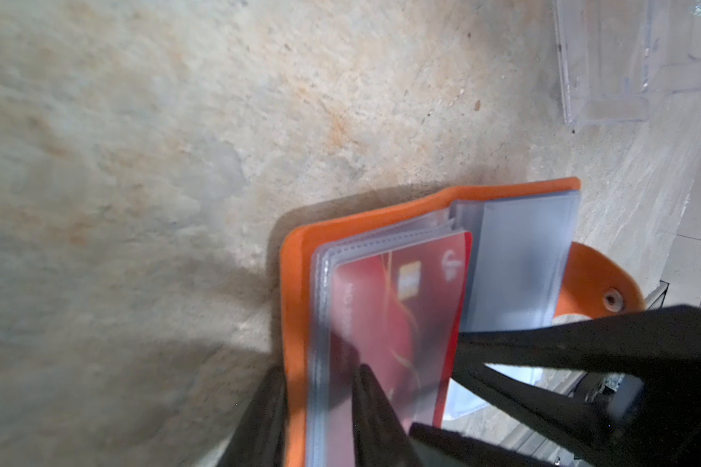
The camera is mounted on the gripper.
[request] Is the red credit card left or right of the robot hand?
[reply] Right
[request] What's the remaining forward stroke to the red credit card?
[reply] 1.1 centimeters
